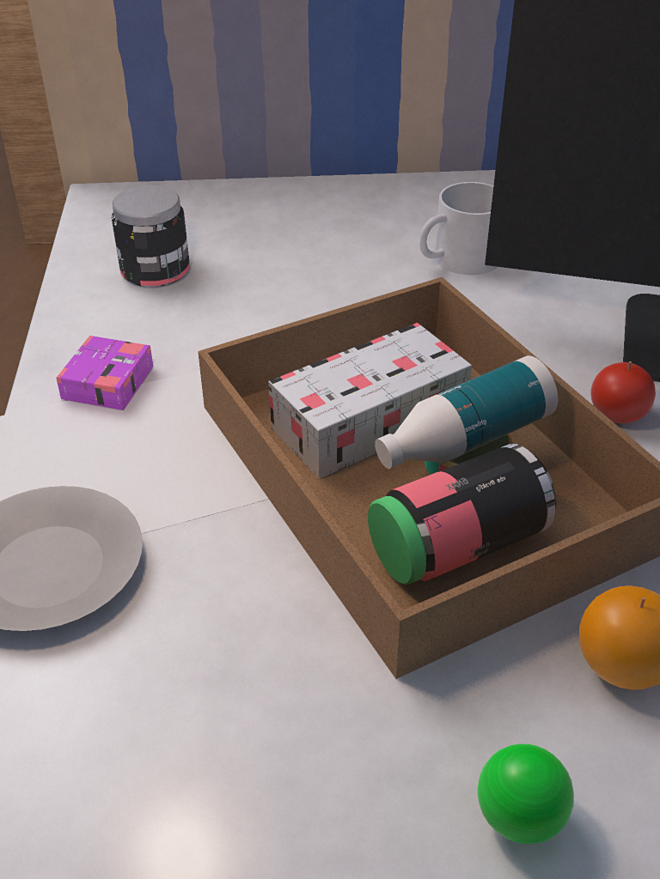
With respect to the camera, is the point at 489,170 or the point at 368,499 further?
the point at 489,170

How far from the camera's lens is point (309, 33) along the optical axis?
4.454 feet

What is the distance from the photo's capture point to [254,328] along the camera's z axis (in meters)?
1.19

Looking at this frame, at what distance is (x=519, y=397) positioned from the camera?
940mm

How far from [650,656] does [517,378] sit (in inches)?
11.75

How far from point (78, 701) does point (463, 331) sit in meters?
0.58

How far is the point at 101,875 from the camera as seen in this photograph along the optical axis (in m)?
0.69

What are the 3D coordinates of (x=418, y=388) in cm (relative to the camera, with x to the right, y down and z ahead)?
(8.9, -5.1, 99.8)

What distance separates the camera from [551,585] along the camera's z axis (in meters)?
0.85

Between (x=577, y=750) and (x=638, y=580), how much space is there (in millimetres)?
191

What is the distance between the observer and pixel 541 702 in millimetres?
798

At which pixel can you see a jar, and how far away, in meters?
(150, 235), 1.210 meters

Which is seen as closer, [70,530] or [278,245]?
[70,530]

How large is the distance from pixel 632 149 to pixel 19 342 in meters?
2.04

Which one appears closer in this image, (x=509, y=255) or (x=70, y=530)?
(x=70, y=530)

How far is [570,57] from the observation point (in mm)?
989

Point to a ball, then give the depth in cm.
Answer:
(525, 793), 67.2 cm

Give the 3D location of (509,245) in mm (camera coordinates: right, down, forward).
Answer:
(204, -222, 1138)

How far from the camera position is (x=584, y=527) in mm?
939
